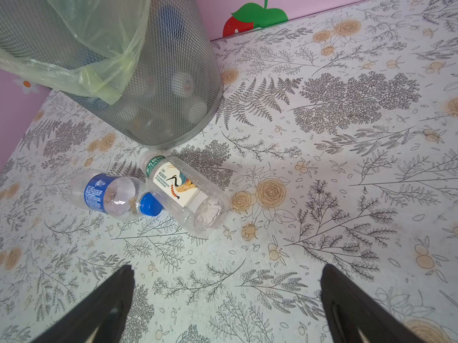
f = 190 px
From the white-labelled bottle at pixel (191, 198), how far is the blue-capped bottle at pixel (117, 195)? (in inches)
5.3
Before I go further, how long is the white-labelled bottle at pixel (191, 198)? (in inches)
6.2
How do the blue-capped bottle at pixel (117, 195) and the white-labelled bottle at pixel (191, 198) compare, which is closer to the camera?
white-labelled bottle
